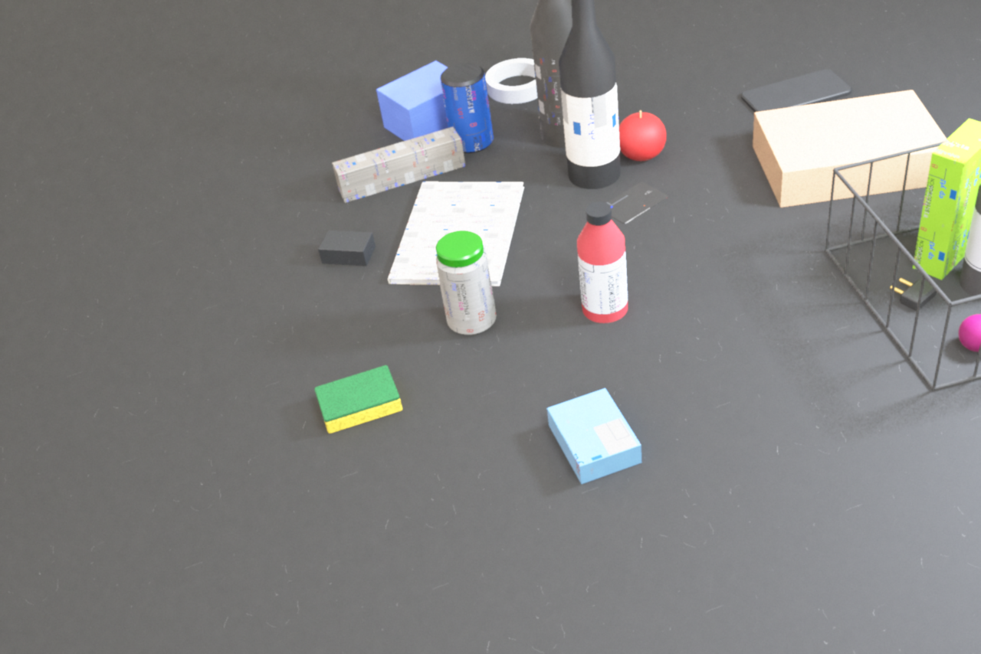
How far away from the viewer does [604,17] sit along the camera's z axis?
2.02 meters

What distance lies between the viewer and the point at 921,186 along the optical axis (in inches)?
61.11

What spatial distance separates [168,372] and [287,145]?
1.683 ft

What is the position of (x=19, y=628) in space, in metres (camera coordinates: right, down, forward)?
(-0.488, 0.313, 1.187)

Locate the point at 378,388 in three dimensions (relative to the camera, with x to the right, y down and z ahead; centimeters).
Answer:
(-13.2, 7.3, 135.2)

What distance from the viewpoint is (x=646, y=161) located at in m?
1.68

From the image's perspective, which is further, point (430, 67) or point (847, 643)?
point (430, 67)

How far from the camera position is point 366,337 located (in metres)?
1.46

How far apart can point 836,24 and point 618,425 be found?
99.1 centimetres

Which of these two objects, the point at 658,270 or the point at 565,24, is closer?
the point at 658,270

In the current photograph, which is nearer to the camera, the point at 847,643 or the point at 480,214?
the point at 847,643

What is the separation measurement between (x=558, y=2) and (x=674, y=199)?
0.32 meters

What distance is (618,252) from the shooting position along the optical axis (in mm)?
1362

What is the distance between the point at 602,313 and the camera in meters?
1.42

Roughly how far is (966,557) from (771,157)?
0.65m

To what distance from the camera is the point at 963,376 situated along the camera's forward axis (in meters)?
1.29

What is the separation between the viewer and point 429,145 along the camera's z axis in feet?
5.52
